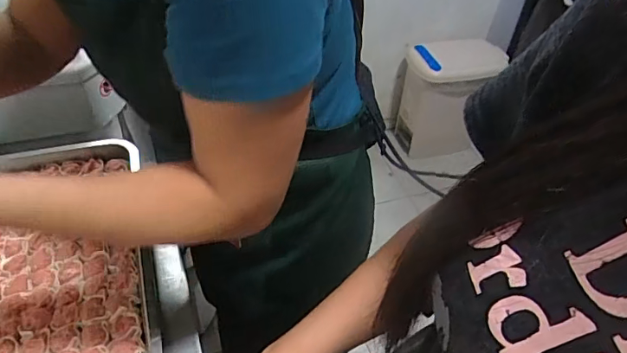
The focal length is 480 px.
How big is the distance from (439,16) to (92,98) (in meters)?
1.298

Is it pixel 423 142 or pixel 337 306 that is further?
pixel 423 142

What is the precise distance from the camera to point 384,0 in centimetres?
163.5

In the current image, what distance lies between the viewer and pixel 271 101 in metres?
0.357

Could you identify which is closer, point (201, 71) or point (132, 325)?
point (201, 71)

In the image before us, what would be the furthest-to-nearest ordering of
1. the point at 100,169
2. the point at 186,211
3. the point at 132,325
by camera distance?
the point at 100,169 → the point at 132,325 → the point at 186,211

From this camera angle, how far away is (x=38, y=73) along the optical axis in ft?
1.886

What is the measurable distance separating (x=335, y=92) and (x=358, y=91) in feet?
0.166

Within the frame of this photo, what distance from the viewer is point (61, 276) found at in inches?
22.04

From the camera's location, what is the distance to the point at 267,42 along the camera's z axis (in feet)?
1.123

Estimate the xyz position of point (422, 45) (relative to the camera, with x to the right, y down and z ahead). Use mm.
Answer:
(400, -483, 1781)

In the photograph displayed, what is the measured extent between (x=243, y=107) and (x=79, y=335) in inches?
12.96

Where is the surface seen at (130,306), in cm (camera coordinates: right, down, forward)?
(-20.3, 14.5, 53.7)

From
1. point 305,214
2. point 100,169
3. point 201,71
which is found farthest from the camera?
point 100,169

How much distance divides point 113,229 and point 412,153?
161.7cm

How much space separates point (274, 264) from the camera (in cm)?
61.7

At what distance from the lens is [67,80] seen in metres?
0.798

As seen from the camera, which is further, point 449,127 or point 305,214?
point 449,127

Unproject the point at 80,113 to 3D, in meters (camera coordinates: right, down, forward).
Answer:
(-0.415, -0.112, 0.861)

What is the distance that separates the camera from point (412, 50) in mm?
1762

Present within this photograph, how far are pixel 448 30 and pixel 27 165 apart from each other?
1517 millimetres

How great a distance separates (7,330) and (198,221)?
0.283m

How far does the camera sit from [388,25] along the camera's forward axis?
5.598 feet
